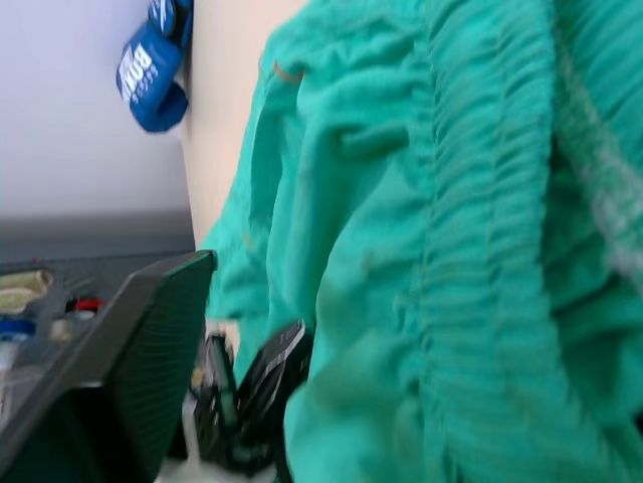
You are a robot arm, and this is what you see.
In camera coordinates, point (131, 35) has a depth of 68 centimetres.
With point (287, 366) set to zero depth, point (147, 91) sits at 45 centimetres.
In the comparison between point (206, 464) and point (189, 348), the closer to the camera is point (189, 348).
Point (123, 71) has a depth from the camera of 69 centimetres.
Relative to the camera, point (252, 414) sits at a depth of 22 centimetres.
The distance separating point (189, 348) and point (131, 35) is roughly 77 centimetres.
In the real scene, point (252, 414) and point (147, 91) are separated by 61 centimetres, point to point.
